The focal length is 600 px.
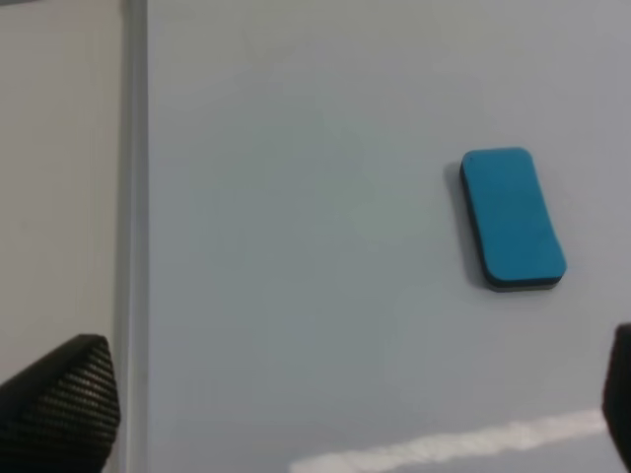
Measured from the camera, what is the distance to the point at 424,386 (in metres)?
0.388

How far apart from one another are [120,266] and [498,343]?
0.271 meters

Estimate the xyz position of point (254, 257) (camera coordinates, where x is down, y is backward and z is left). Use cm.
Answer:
(1.3, -43.2, 4.8)

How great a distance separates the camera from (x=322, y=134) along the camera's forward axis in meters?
0.470

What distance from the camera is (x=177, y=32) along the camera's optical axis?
0.524m

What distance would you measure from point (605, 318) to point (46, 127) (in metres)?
0.451

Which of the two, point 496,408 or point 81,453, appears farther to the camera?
point 496,408

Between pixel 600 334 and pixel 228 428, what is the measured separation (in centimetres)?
24.9

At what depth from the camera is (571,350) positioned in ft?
1.287

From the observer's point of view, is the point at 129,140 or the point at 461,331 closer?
the point at 461,331

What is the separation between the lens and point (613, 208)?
429mm

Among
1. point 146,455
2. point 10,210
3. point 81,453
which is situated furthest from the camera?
point 10,210

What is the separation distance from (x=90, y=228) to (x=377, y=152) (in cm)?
22.5

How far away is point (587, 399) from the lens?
0.380m

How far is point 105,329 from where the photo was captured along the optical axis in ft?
1.370

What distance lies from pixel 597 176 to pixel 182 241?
0.307 meters

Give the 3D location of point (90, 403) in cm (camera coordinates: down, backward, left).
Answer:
(3.0, -11.2, 4.3)

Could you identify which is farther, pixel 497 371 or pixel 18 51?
pixel 18 51

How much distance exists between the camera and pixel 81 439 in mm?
109

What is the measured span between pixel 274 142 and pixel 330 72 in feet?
0.261

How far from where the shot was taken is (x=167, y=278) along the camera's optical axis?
43.1 cm

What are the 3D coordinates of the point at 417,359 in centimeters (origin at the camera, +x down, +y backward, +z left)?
(7.9, -39.5, -6.4)

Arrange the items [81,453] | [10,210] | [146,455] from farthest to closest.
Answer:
[10,210] > [146,455] > [81,453]
